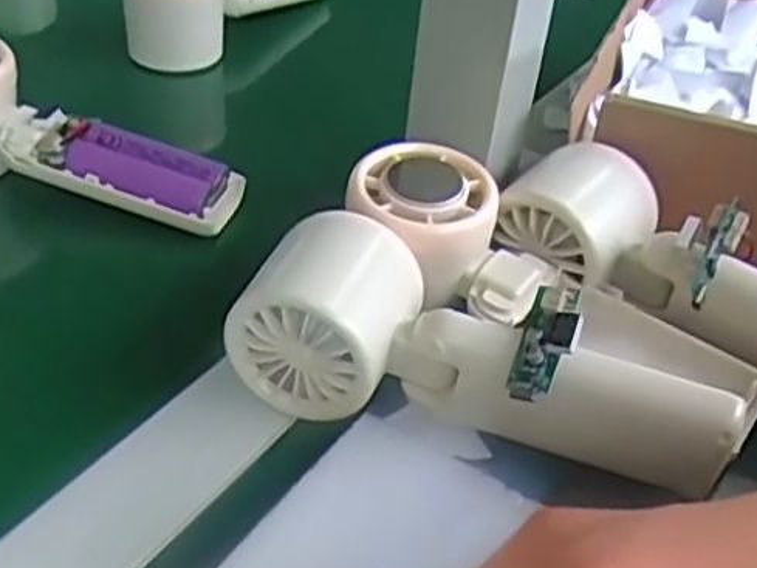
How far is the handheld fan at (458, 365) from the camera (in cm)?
31.8
